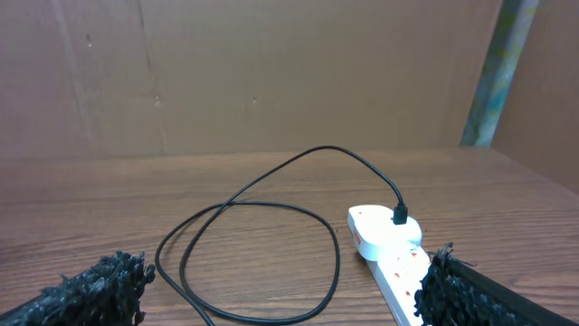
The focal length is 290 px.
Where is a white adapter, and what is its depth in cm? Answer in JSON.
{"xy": [386, 241], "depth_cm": 30.7}
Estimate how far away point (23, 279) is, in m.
0.322
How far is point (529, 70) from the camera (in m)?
0.579
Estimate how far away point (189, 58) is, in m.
0.549
